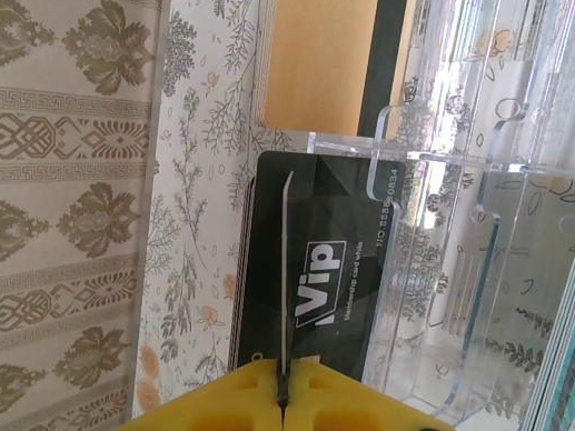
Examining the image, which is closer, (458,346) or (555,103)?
(555,103)

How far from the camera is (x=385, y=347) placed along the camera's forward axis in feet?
0.773

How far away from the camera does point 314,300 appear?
0.472 feet

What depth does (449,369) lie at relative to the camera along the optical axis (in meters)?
0.214

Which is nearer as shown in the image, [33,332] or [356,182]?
[356,182]

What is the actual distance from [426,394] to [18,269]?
0.307 m

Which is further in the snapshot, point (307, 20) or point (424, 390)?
point (424, 390)

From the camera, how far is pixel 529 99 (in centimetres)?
18.2

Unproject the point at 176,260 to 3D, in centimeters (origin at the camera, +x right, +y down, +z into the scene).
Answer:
(-9.0, 3.6, 34.5)

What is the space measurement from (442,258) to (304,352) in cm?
9.8

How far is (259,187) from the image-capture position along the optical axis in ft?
0.412

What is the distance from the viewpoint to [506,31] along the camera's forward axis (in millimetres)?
185

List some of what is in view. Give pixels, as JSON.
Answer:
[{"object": "clear tray", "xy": [494, 179]}]

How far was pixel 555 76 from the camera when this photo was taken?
6.92 inches

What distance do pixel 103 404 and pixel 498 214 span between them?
1.396ft

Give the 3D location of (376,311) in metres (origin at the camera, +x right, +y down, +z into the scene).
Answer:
(0.032, 0.035, 0.158)

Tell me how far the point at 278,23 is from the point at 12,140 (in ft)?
0.882

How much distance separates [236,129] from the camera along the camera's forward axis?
28.9 cm
